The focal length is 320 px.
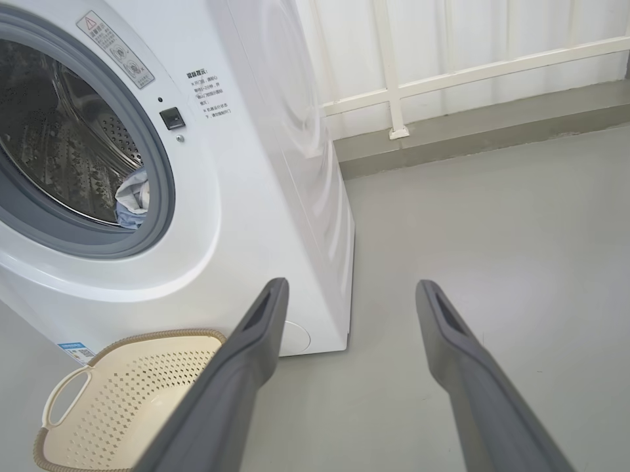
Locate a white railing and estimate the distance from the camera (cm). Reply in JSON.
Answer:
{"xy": [514, 63], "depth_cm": 90.4}

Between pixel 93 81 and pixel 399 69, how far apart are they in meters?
0.898

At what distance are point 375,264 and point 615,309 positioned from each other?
432 mm

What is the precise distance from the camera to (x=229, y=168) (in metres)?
0.366

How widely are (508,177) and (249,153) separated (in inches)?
30.83

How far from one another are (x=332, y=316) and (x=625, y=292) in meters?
0.478

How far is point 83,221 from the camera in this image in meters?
0.538

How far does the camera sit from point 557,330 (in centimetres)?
45.8

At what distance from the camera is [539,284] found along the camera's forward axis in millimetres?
536

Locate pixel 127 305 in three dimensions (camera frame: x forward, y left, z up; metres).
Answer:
(0.536, 0.301, -0.112)

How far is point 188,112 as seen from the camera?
350 mm

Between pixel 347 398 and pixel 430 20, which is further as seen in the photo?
pixel 430 20

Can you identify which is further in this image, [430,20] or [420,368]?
[430,20]

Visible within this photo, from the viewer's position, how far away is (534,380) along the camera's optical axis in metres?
0.414

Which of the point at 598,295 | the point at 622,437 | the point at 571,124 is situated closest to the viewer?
the point at 622,437

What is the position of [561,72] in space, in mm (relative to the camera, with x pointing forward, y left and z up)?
(964, -813, 543)

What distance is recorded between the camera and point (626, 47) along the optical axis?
0.830m

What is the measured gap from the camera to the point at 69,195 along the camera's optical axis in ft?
1.857
